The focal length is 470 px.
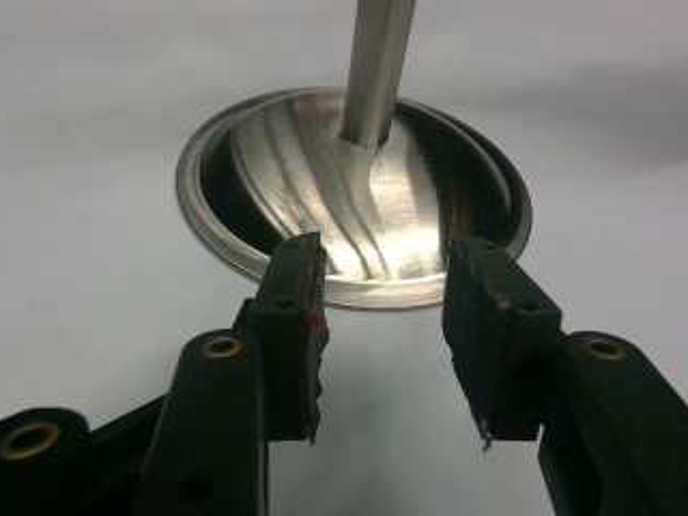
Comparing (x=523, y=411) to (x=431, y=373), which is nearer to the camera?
(x=523, y=411)

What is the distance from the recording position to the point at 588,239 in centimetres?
18.9

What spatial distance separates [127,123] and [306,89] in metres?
0.088

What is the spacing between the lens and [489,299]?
0.076m

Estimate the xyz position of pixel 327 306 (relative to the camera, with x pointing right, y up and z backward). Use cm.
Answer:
(-0.5, -1.5, -14.9)

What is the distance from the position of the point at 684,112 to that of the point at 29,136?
357mm

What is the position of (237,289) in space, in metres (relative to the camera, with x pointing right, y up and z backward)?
(-0.034, -0.010, -0.151)

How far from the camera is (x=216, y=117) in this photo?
21.6 centimetres

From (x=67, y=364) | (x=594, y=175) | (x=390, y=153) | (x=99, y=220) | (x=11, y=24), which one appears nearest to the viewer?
(x=67, y=364)

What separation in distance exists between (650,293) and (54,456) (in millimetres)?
188

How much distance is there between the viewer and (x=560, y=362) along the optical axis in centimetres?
6.6

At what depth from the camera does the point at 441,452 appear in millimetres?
121

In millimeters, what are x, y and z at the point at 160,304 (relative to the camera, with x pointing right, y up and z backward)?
(-57, -14, -143)

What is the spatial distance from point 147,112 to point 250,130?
54mm

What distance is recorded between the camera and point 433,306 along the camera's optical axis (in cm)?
15.5

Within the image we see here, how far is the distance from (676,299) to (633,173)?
0.084m

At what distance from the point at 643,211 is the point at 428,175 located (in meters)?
0.100

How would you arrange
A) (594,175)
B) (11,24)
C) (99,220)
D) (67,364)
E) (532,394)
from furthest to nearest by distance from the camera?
(11,24) > (594,175) > (99,220) > (67,364) > (532,394)

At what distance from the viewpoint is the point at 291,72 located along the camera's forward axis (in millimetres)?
264

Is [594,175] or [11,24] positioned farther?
[11,24]

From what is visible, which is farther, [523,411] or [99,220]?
[99,220]

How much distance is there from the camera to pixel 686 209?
0.696 ft

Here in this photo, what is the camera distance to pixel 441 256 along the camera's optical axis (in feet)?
0.552
